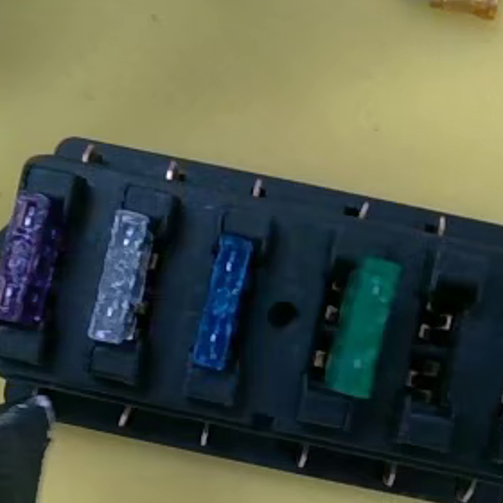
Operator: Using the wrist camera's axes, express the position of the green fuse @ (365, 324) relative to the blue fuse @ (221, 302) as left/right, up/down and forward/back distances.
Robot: Right by 2 cm, down by 0 cm, back by 0 cm.
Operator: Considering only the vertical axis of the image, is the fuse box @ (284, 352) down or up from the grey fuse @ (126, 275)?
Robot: Down.
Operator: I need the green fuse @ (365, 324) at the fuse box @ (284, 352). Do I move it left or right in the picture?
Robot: Left.
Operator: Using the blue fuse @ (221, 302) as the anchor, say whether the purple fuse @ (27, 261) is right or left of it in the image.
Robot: Left.
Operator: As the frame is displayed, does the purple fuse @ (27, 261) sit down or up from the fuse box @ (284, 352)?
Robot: Up.
